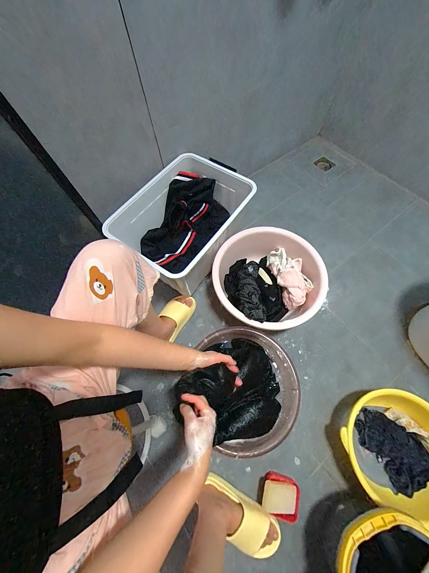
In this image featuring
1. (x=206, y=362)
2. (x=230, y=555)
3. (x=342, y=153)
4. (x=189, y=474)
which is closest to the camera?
(x=189, y=474)

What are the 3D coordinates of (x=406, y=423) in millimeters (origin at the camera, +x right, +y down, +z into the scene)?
(569, 403, 615)

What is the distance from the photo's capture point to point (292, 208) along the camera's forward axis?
1036mm

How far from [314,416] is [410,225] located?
3.146ft

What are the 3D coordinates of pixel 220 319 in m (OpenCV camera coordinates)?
(0.023, 0.128, 0.808)

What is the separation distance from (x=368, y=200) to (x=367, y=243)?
0.806 feet

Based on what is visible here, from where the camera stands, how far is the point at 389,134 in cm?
100.0

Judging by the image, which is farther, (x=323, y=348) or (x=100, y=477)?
(x=323, y=348)

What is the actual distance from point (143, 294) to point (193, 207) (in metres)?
0.463

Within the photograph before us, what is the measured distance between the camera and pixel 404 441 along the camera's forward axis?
0.604 meters

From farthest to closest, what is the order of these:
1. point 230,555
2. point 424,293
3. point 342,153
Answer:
point 342,153
point 424,293
point 230,555

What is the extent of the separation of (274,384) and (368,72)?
53.29 inches

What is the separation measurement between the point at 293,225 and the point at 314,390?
0.705 m

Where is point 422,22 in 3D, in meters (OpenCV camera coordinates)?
(0.767, -0.974, 0.767)

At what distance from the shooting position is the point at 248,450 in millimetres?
558

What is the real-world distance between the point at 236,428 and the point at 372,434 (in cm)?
42.8

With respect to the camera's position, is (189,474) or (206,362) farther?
(206,362)

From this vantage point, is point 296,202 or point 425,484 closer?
point 425,484

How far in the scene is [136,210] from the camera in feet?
2.307

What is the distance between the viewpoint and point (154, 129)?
25.78 inches

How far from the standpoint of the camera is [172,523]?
0.300 meters

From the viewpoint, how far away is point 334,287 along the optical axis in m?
0.859

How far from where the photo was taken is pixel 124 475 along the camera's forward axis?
1.361 feet
